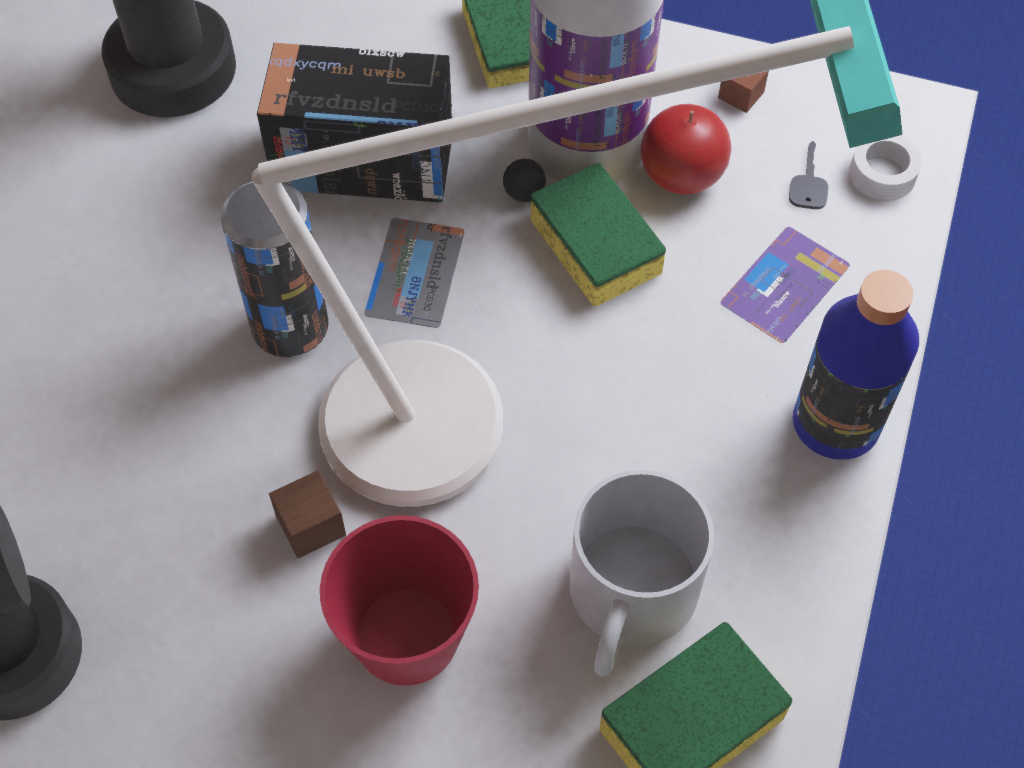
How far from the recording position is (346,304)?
2.800 feet

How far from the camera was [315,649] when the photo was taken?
91.3 centimetres

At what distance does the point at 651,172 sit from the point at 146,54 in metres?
0.378

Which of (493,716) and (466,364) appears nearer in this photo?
(493,716)

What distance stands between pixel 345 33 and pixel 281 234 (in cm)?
32.1

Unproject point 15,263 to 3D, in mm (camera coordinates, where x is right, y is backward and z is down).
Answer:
(-351, -1058, -85)

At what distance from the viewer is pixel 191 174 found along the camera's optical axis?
1.099m

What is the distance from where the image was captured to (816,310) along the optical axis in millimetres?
1039

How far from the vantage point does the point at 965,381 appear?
179.5 centimetres

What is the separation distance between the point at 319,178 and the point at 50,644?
0.383m

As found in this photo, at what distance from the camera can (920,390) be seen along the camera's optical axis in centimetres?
178.9

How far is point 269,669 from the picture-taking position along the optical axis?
0.906m

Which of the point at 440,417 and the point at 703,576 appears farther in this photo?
the point at 440,417

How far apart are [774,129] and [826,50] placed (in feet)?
1.378

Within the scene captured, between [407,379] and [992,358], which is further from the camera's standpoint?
[992,358]

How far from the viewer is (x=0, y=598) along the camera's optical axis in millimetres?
784

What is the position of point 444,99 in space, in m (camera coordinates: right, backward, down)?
(-0.047, -1.039, -0.197)

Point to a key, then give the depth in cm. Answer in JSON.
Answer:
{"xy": [809, 186], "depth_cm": 109.0}
